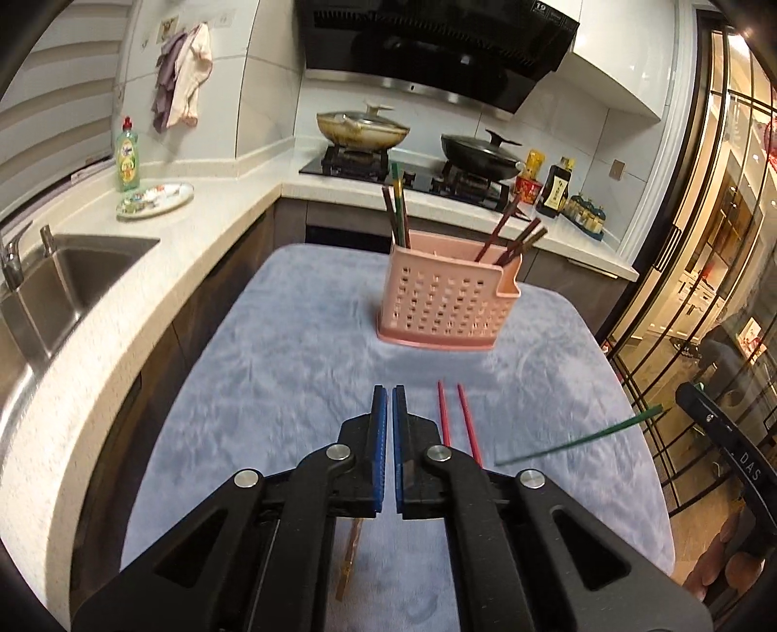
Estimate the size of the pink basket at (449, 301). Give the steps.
Real size ≈ 15.8 cm
Edges: (441, 348), (461, 239)
Size in pixels = √((461 - 441)² + (348 - 239)²) = 111 px
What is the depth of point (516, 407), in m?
0.361
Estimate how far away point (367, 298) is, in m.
0.490
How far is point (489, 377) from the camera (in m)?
0.398
